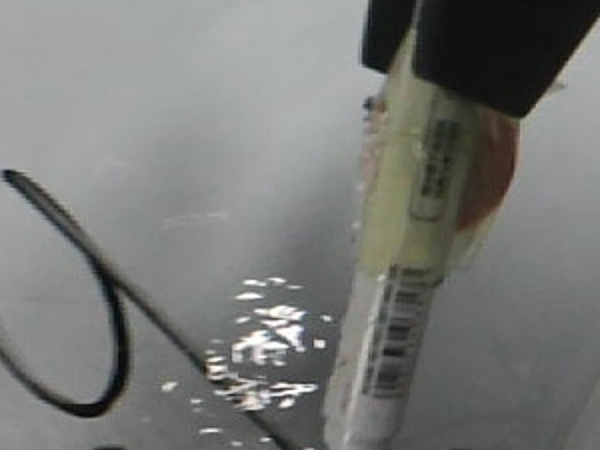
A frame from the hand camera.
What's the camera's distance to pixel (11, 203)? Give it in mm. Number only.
232

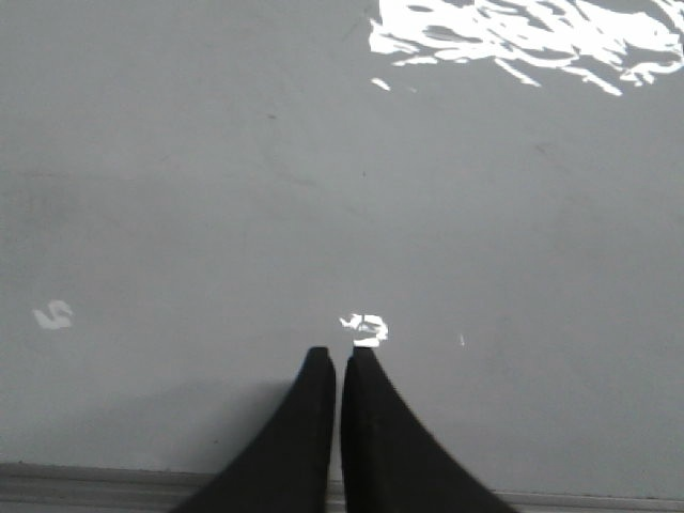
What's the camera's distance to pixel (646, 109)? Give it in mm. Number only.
160

